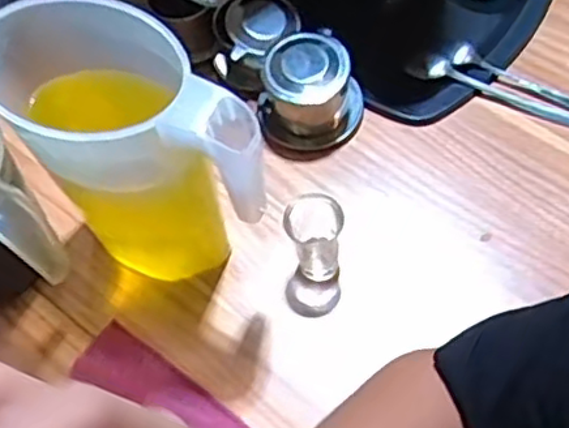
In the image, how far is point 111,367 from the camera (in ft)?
1.93

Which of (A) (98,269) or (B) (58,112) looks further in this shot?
(A) (98,269)

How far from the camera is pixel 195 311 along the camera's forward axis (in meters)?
0.61

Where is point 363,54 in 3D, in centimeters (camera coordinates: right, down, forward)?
(7.3, -14.6, 71.4)

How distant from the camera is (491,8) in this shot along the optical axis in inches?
28.97

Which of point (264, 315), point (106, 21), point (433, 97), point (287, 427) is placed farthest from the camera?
point (433, 97)

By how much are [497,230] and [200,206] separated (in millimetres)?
236

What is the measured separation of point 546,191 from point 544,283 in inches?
3.16

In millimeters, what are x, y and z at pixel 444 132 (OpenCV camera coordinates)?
(138, -70, 663)

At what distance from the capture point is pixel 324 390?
0.56 meters

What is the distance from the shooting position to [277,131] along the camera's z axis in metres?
0.67

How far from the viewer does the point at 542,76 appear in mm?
673

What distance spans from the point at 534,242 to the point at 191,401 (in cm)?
29.3

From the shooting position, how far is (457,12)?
74.7 centimetres

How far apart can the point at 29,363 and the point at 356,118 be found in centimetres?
33.2

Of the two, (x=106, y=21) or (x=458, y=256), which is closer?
(x=106, y=21)

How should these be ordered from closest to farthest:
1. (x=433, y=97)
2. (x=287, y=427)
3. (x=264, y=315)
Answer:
(x=287, y=427), (x=264, y=315), (x=433, y=97)

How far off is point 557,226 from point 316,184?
20.1 centimetres

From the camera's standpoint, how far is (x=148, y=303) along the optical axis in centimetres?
62.0

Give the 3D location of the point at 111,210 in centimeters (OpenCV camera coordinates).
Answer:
(-12.2, -0.2, 55.6)

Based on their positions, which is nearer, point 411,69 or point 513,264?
point 513,264

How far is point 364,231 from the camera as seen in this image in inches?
24.41

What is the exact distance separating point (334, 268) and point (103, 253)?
0.19 meters
